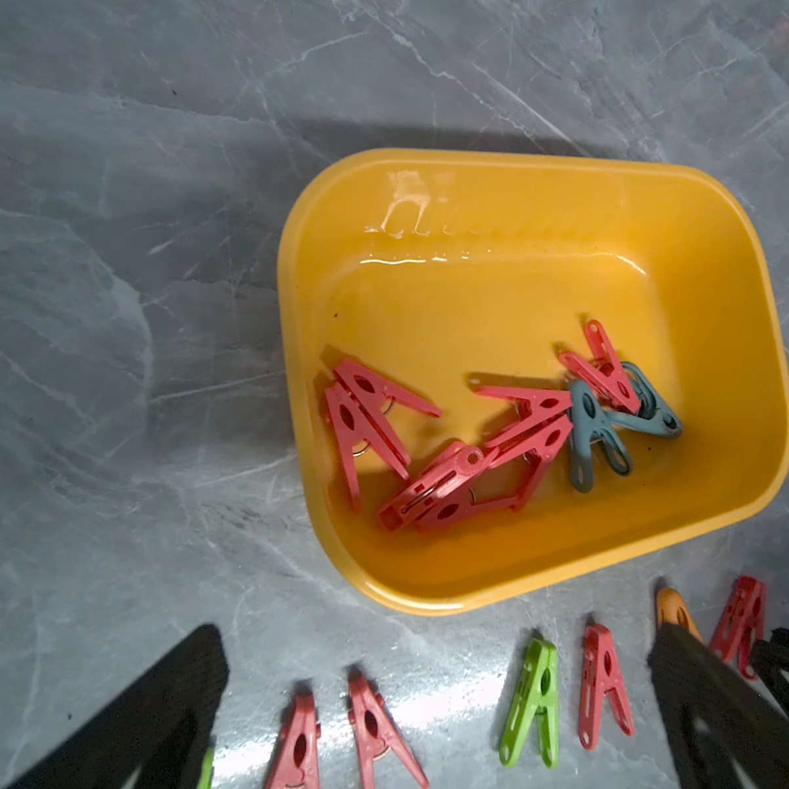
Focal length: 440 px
Would the left-right distance between the green clothespin at (535, 702) and the red clothespin at (377, 735) start shrinking if the green clothespin at (535, 702) rolled toward the right of the picture?
Answer:
No
Suppose the image is rotated so its right edge becomes the top edge. Would the red clothespin at (377, 735) be above or below the green clothespin at (535, 702)?
Answer:
Below
